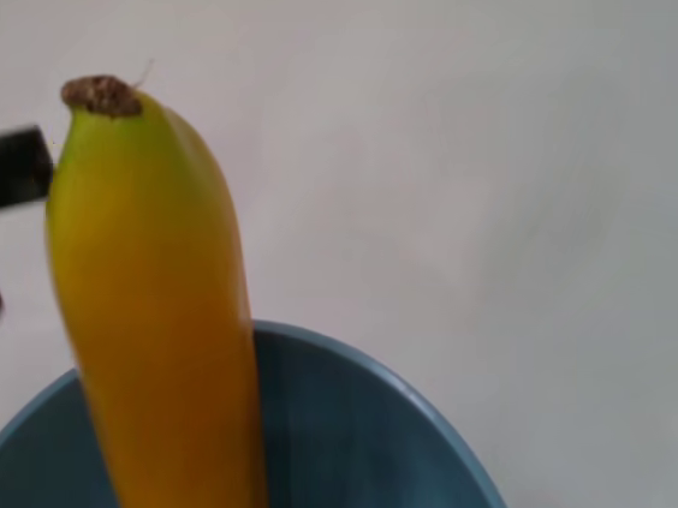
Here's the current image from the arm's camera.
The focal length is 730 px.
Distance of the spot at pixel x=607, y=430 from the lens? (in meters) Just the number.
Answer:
0.270
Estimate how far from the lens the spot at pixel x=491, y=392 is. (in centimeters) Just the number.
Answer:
29.0
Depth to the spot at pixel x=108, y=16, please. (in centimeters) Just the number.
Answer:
48.9
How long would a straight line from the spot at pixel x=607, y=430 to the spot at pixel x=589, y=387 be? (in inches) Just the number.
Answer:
0.7
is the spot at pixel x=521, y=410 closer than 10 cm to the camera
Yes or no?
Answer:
No
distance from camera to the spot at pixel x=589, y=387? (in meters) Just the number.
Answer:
0.280
